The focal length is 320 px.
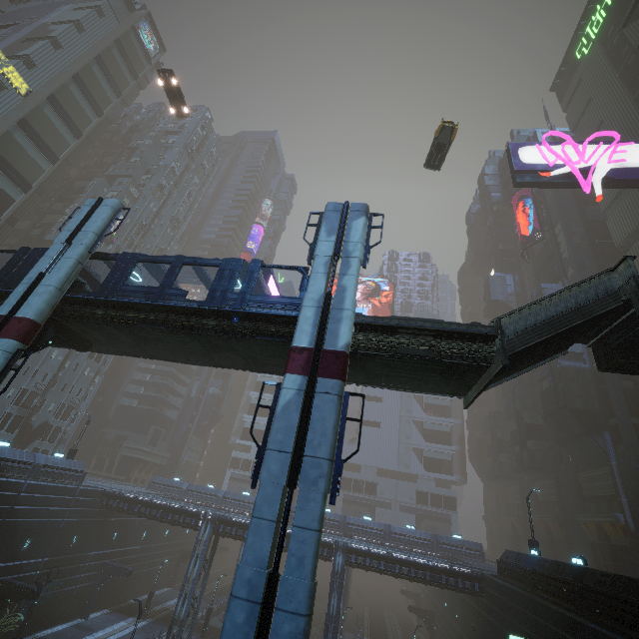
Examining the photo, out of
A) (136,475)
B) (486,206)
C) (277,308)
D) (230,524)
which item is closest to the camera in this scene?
(277,308)

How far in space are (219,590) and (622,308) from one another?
218 ft

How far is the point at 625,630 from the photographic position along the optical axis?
13.9 metres

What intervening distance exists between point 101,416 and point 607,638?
245 feet

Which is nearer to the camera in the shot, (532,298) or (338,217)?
(338,217)

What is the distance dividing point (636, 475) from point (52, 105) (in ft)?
264

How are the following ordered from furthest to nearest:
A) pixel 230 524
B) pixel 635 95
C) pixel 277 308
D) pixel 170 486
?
pixel 170 486
pixel 635 95
pixel 230 524
pixel 277 308

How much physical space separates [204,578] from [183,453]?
42706 millimetres

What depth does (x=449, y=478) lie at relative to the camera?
219 ft

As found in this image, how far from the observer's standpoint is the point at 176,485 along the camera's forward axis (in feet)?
159

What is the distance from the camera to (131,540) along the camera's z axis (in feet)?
133

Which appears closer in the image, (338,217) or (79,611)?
(338,217)

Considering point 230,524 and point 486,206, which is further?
point 486,206

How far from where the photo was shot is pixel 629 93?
37.2m

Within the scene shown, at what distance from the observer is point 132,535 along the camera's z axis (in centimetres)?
4072

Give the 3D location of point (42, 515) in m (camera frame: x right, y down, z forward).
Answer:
(-25.09, 17.77, 28.94)

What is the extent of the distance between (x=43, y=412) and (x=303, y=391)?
50561 mm

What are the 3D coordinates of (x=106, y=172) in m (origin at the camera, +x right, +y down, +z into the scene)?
(-40.07, -27.69, 60.06)

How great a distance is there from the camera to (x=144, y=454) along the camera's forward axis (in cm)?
6106

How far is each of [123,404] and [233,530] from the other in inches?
1854

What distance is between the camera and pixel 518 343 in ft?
41.2

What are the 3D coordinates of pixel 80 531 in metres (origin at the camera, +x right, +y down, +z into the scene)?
(-24.84, 22.04, 33.19)

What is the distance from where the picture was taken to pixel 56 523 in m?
30.3
